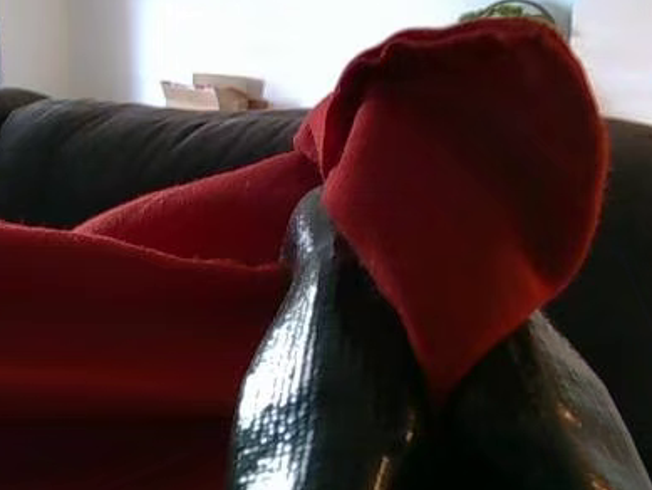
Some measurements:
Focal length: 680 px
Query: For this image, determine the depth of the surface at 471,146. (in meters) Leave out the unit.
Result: 0.064
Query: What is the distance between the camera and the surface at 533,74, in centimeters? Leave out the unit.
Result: 6.1
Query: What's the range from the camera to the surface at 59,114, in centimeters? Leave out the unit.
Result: 72.6
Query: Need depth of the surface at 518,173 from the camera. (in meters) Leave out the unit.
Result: 0.063
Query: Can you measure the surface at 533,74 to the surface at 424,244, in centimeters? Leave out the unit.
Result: 1.8
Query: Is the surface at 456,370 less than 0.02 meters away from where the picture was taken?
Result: No
